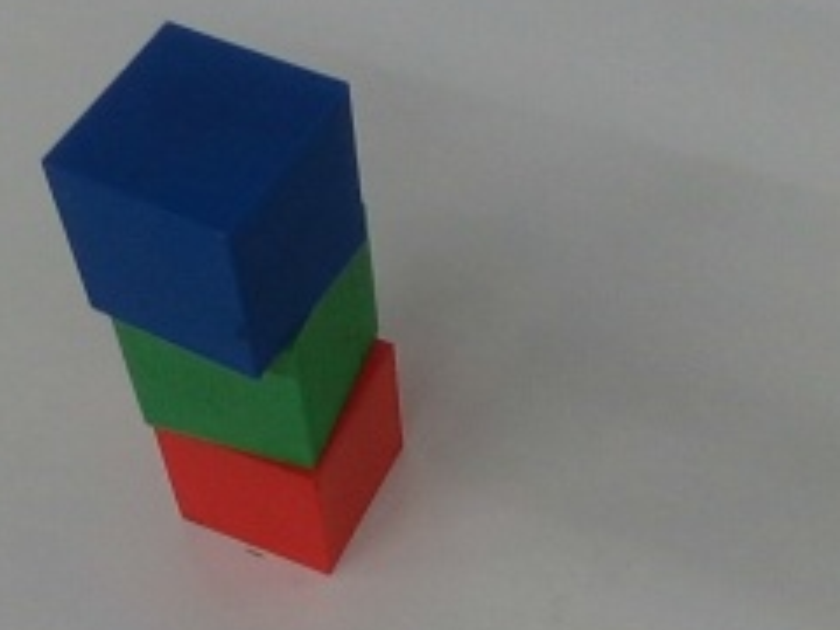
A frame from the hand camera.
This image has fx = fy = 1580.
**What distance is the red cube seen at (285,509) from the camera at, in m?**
That's 0.425 m.

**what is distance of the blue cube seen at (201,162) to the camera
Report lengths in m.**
Roughly 0.348 m from the viewpoint.

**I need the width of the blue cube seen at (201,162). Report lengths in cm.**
7.3 cm wide.

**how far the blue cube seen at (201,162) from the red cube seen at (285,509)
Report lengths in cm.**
I'd say 11.2 cm.

